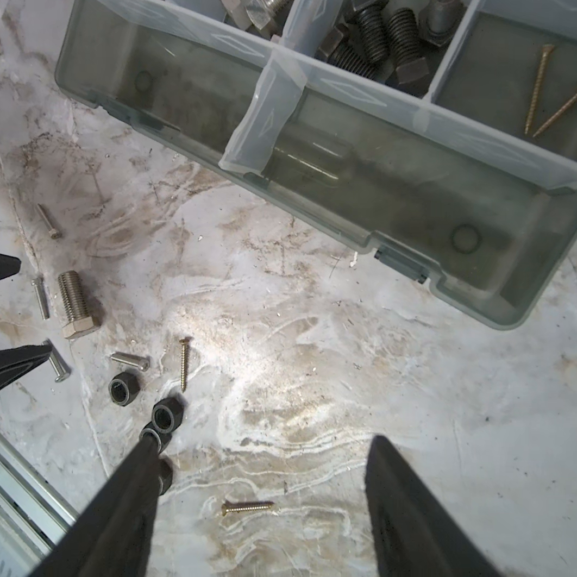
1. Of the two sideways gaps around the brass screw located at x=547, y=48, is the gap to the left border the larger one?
Yes.
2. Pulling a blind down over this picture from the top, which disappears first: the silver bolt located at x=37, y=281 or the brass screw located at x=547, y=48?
The brass screw.
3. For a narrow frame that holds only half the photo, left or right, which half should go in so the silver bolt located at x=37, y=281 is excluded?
Right.
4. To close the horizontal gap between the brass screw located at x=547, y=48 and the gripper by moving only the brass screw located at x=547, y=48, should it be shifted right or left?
Left.
